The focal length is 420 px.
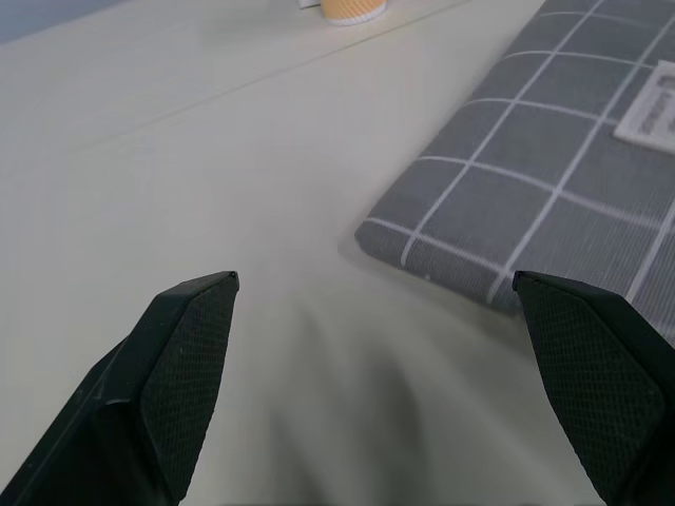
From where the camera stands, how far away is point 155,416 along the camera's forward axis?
61 mm

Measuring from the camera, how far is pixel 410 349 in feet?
0.464

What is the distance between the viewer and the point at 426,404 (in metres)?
0.129

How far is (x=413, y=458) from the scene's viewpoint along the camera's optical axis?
0.395ft

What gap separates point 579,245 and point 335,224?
9.6 centimetres

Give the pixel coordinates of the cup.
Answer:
[354, 10]

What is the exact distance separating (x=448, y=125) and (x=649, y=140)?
78 millimetres

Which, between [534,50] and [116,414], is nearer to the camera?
[116,414]

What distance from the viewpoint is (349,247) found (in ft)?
0.581

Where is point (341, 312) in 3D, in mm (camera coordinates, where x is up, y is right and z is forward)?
(-23, 2, 158)

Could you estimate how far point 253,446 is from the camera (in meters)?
0.131

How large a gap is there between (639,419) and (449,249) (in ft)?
0.296

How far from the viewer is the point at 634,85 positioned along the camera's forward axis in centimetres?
17.5

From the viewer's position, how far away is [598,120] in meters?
0.167

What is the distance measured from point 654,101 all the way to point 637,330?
146 mm

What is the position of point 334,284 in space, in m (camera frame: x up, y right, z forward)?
(-0.013, -0.001, 0.167)

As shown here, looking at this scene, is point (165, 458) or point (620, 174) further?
point (620, 174)

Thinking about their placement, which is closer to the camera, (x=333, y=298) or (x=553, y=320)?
(x=553, y=320)
